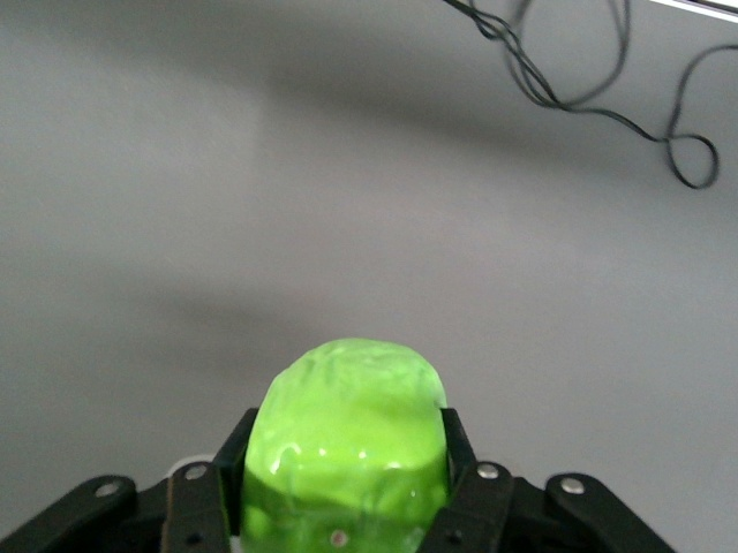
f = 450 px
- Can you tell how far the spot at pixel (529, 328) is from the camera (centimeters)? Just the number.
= 53.5
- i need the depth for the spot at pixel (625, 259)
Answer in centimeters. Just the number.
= 52.5
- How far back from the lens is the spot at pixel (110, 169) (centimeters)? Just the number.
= 50.9
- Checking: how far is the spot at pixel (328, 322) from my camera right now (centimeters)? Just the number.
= 53.3
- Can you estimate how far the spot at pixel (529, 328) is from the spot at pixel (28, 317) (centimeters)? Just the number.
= 60.3
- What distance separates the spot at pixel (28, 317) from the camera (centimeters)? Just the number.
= 53.1
